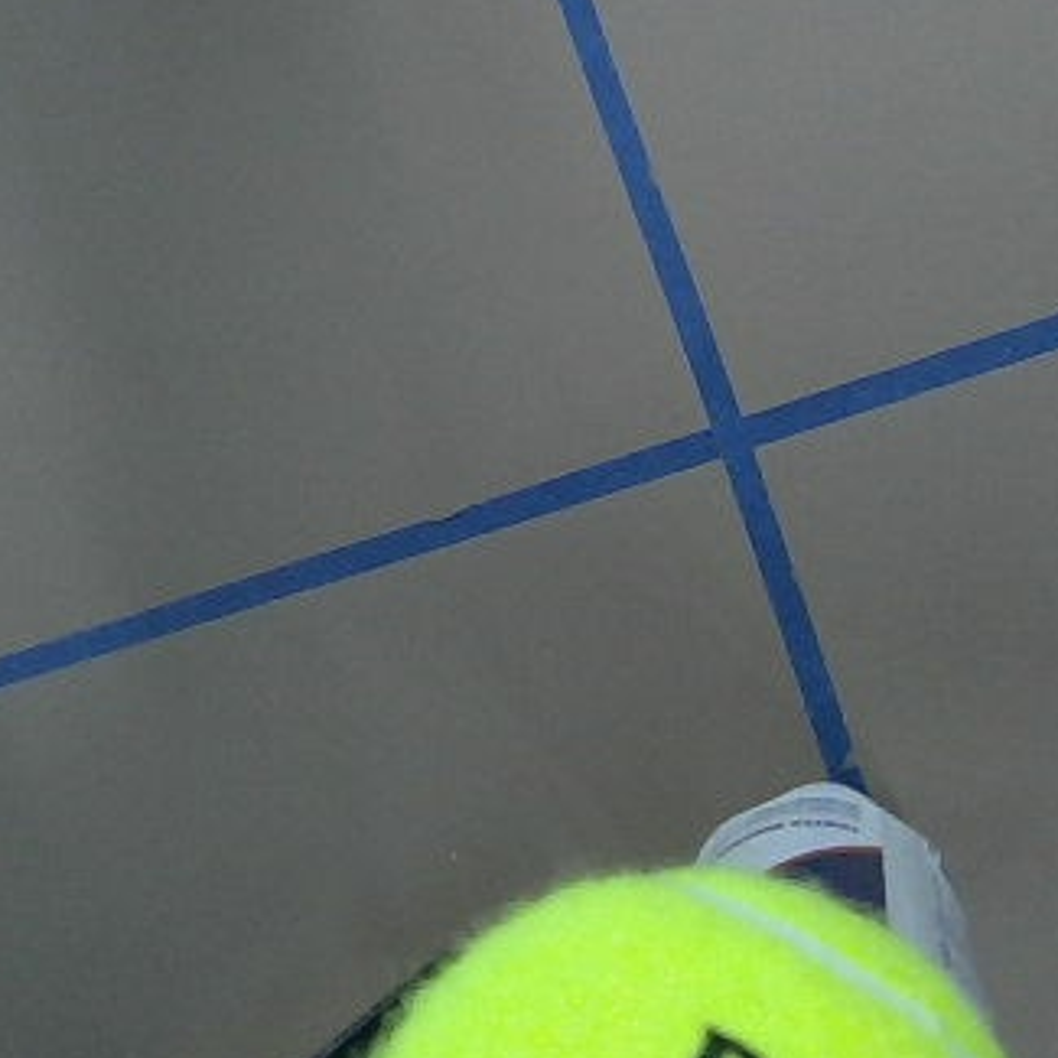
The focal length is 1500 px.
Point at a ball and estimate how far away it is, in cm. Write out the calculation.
Pixel: (695, 1020)
Edge pixels: (392, 1025), (984, 1025)
Apparent span = 984 - 392 = 592 px
Physical span: about 5.5 cm
Distance = focal length * physical span / apparent span = 1500 * 5.5 / 592 = 13.9 cm
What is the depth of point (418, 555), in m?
0.481
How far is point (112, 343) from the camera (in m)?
0.504
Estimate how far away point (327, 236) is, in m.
0.486
